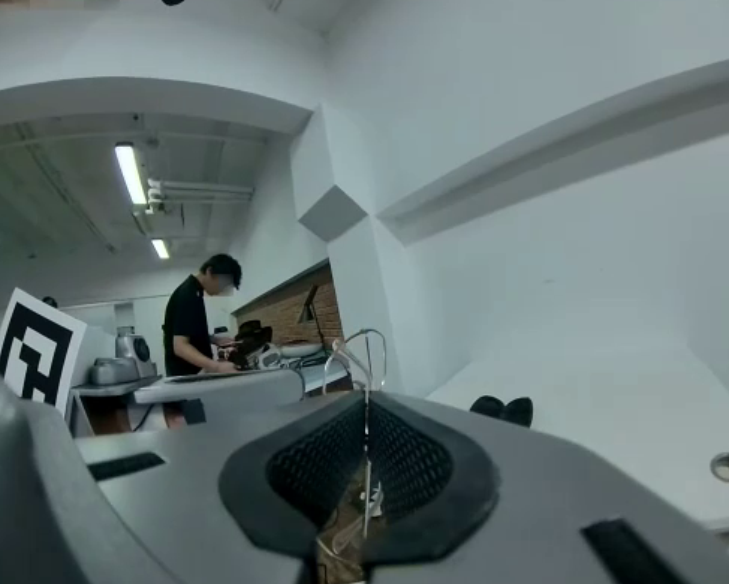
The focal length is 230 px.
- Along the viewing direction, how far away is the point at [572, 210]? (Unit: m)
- I'd estimate 0.535 m.
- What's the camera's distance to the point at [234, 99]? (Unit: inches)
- 31.6 in from the camera.
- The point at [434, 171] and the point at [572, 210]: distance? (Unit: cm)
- approx 48.9 cm
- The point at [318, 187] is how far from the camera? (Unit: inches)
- Around 40.0 in.
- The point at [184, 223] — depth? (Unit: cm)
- Roughly 351.2 cm from the viewpoint.
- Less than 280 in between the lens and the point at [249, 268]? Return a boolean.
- true
